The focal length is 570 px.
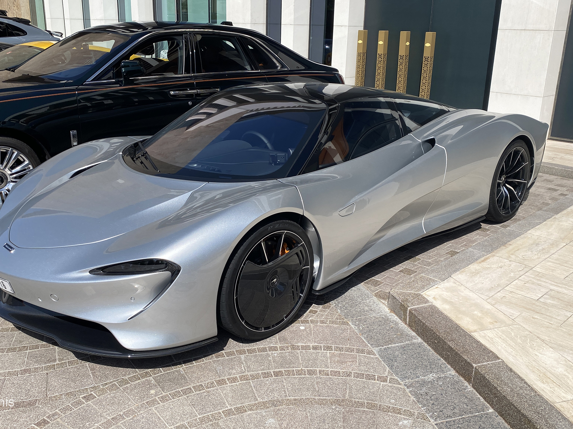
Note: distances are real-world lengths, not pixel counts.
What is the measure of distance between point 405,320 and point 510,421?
3.21 ft

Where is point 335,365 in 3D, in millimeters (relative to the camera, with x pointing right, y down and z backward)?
(270, 840, -3180)

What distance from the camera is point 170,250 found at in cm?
286

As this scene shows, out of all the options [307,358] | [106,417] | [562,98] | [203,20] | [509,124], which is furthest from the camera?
[203,20]

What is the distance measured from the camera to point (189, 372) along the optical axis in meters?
3.10

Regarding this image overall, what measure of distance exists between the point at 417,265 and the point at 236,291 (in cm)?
178

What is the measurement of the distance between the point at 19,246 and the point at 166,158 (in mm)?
1153

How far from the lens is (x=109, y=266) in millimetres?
2828

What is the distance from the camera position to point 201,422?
272 cm

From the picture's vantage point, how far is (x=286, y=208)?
128 inches

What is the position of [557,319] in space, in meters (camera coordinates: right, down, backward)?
(1.64, 0.64, -3.49)

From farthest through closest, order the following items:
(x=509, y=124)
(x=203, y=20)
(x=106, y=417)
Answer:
(x=203, y=20) > (x=509, y=124) > (x=106, y=417)

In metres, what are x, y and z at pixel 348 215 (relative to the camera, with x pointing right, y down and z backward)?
(0.39, 0.01, -3.61)

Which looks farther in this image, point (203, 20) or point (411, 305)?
point (203, 20)

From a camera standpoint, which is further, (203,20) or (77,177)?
(203,20)

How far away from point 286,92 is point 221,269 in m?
1.76

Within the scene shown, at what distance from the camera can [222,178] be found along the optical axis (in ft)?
11.4

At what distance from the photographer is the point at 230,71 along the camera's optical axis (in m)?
6.58

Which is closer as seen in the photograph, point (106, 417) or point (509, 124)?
point (106, 417)

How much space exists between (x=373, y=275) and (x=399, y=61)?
277 inches

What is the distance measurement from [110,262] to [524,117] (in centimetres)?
409

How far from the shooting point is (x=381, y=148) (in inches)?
156

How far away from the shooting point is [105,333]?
9.64ft
